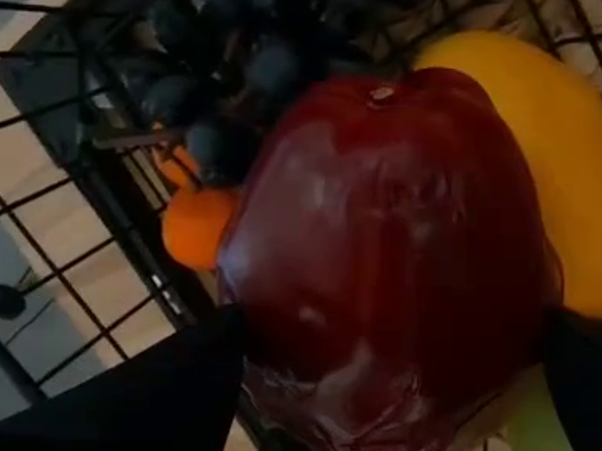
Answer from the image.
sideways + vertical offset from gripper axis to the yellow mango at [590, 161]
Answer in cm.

right: 5.7 and up: 2.8

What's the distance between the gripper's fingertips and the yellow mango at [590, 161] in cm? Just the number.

8.1

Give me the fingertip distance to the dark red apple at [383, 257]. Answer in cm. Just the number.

2.8

